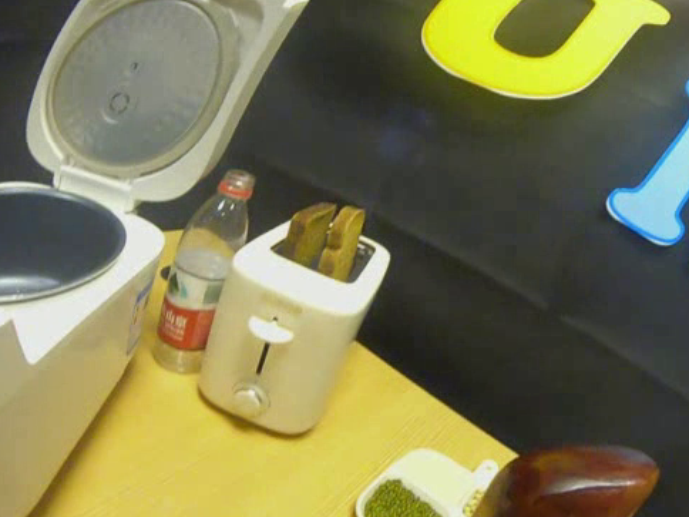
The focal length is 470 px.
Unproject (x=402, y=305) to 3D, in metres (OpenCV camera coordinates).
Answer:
(0.087, 0.080, 0.687)

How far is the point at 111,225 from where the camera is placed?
1.156ft

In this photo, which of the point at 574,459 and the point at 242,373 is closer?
the point at 574,459

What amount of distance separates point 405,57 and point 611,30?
31.2cm

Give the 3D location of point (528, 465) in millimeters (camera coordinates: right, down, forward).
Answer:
(29, 38, 64)

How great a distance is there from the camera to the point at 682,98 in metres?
0.483

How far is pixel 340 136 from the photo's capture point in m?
0.720

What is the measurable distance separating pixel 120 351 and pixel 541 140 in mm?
573

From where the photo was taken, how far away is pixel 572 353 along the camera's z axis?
1.838 ft

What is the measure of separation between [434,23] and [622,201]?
0.425m

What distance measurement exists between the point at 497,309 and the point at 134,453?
19.80 inches

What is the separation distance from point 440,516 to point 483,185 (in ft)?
1.592

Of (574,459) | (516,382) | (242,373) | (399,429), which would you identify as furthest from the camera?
(516,382)

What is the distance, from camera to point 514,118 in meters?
0.601

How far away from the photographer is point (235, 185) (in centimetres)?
39.9

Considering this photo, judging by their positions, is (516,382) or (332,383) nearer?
(332,383)

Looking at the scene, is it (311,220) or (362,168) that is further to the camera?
(362,168)

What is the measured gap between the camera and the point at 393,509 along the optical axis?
34.1cm

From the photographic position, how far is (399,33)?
2.206 ft

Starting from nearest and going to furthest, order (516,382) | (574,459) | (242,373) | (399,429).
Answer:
(574,459), (242,373), (399,429), (516,382)

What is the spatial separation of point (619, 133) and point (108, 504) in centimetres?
72.6

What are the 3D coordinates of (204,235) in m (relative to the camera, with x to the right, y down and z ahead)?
(-0.127, -0.028, 0.403)

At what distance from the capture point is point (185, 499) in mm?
299
